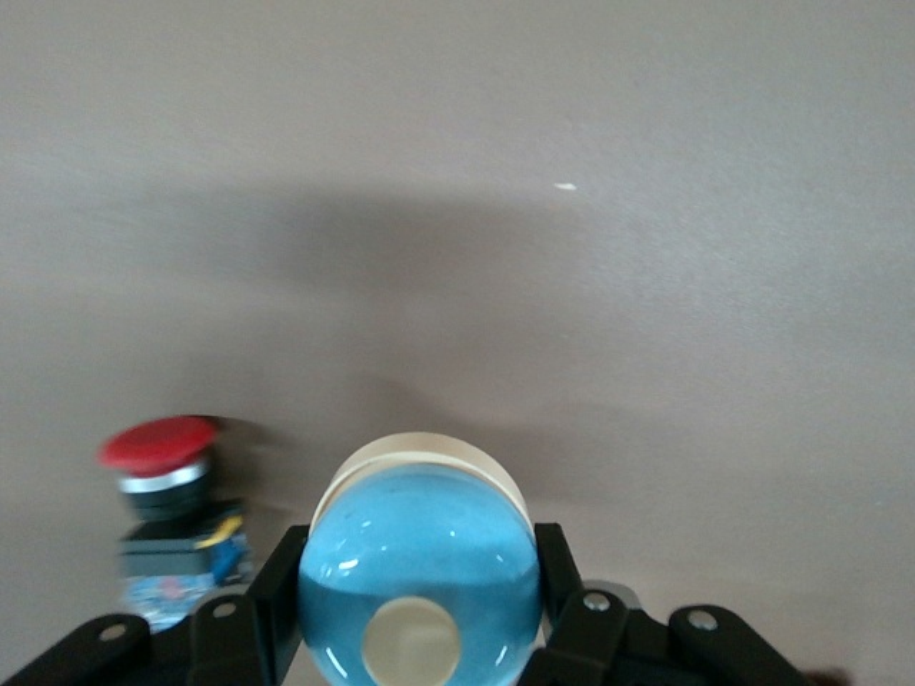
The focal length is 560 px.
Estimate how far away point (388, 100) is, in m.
0.196
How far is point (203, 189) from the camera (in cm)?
20.8
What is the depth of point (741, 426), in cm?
20.4
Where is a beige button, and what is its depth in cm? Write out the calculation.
Pixel: (411, 643)
Edge pixels: (363, 640), (459, 640)
Size in the image = 459 − 363 = 96 px
Actual size ≈ 1.9 cm
Depth = focal length × actual size / size in the image = 560 × 1.9 / 96 = 11.1 cm
